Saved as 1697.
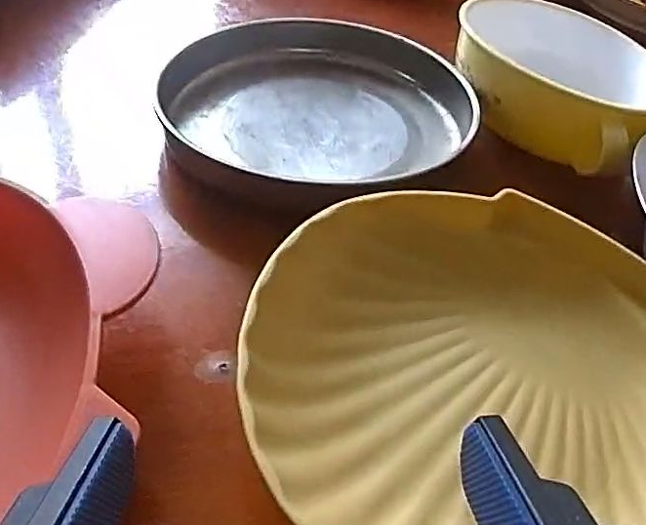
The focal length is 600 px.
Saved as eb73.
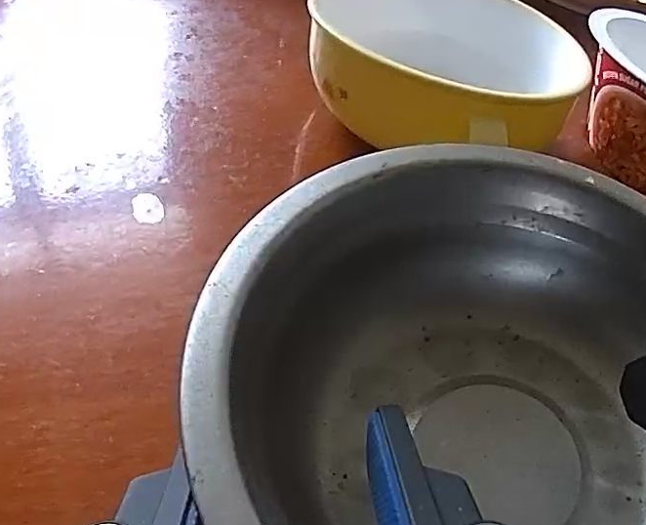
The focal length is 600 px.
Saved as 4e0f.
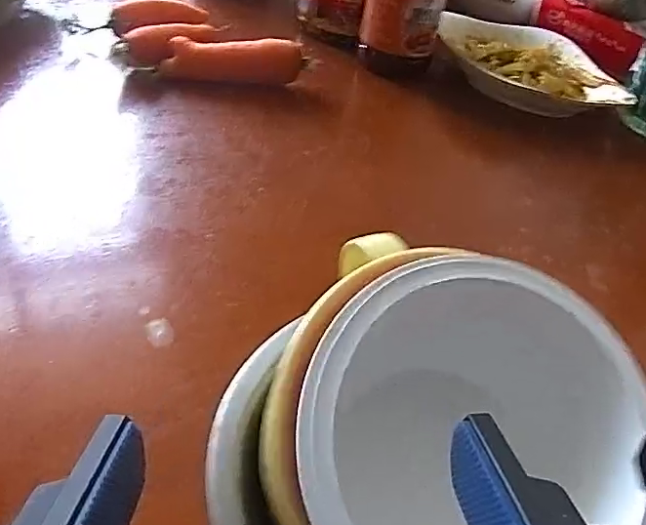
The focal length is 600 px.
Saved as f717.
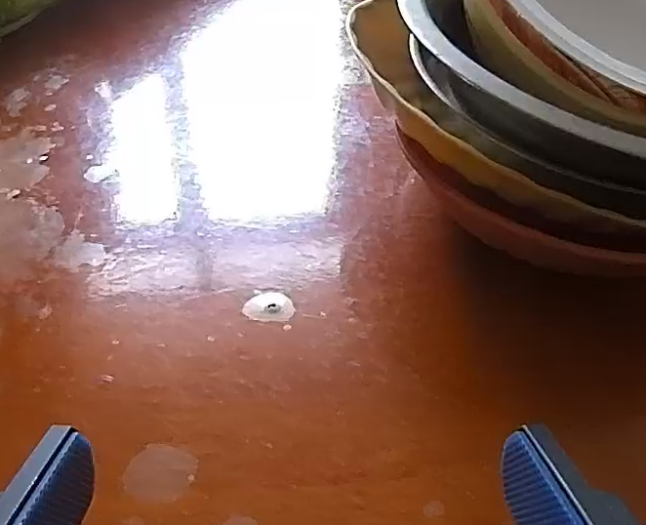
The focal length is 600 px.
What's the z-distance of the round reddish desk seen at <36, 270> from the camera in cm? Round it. 18 centimeters
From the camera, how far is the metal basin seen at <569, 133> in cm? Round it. 13 centimeters
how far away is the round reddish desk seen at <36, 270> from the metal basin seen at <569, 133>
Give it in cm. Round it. 17 centimeters
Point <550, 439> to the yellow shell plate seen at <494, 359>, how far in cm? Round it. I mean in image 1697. 3 centimeters
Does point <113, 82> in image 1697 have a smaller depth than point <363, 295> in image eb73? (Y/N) N
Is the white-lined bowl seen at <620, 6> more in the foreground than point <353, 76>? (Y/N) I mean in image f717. Y
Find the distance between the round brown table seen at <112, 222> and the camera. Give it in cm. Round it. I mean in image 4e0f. 28 centimeters
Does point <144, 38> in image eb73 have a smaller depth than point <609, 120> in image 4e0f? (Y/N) Y
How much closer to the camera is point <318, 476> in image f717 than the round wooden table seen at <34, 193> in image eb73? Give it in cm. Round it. 5 centimeters
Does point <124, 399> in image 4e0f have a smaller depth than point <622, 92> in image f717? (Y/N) N
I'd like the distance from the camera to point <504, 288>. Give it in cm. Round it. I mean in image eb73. 17 centimeters
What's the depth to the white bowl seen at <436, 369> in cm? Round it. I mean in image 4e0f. 18 centimeters
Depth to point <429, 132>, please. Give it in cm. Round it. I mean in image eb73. 19 centimeters
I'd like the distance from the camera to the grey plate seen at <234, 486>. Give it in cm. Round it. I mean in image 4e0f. 15 centimeters
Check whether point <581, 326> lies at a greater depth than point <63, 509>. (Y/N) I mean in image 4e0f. Y
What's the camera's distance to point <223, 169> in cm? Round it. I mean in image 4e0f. 33 centimeters
